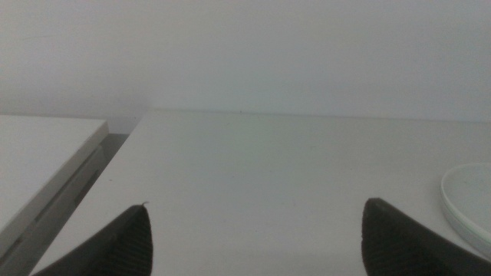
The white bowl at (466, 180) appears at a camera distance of 17.7 inches.
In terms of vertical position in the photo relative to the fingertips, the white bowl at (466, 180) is further up.
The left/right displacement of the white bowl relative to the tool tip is 11.0 inches to the right.
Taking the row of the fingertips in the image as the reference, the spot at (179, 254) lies below it.
